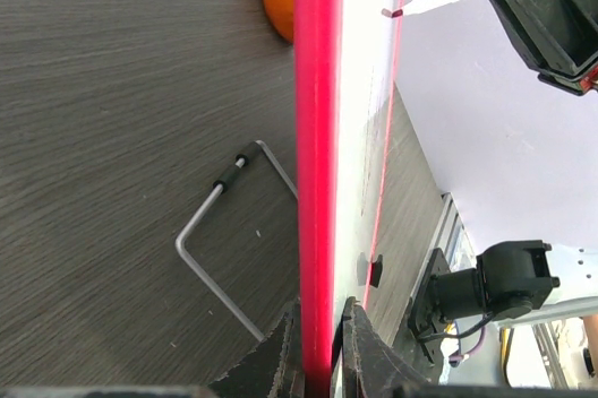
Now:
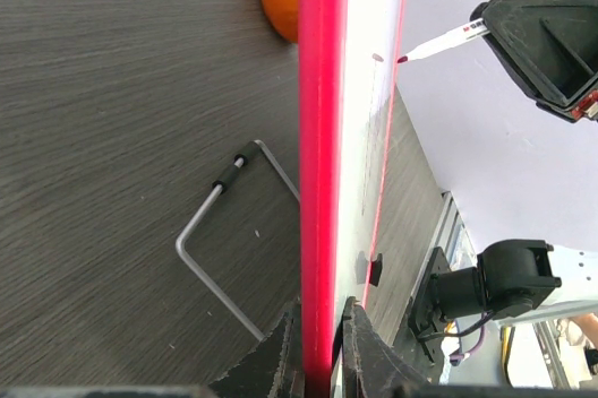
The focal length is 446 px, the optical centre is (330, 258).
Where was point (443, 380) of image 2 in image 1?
[442, 380]
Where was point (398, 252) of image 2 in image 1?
[397, 253]
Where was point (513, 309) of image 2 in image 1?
[513, 311]
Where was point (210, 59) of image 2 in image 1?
[211, 59]
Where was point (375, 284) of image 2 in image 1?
[375, 285]
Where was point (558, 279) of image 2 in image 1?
[557, 279]
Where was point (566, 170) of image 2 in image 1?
[566, 172]
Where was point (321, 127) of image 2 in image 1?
moved
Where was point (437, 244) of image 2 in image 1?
[437, 245]
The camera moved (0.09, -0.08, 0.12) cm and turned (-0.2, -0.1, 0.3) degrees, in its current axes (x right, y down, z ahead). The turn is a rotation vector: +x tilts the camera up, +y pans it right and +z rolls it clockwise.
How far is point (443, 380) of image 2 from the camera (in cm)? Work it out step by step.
Same point in image 1: (442, 380)
Lens distortion: small
Corrected for the turn = (442, 380) rotated by (0.2, 0.1, -0.3) degrees = (443, 378)
Shift in y = 378 - 380 = -2 px, too small to triangulate
Depth ≈ 57.1 cm
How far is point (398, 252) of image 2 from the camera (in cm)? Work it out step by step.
Same point in image 1: (397, 253)
Lens distortion: small
Corrected for the turn = (397, 253) rotated by (0.2, 0.1, -0.3) degrees = (398, 251)
Shift in y = 251 - 252 = -1 px, too small to triangulate
Depth ≈ 55.5 cm
